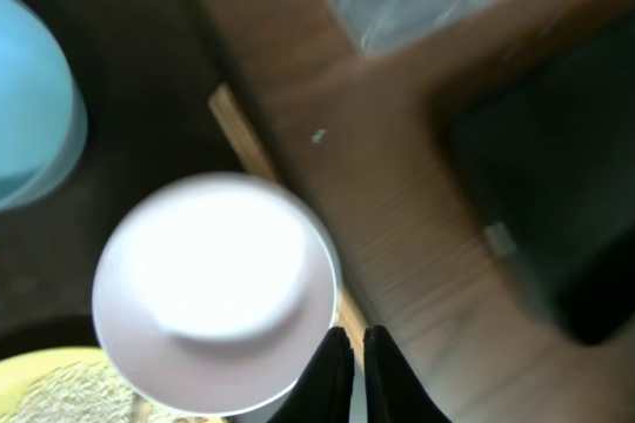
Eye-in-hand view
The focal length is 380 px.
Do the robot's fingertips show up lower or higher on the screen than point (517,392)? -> higher
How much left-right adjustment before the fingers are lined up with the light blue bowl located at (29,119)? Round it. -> 19 centimeters to the left
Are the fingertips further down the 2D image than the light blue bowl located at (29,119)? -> yes
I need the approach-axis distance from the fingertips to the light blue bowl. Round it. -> roughly 15 centimeters
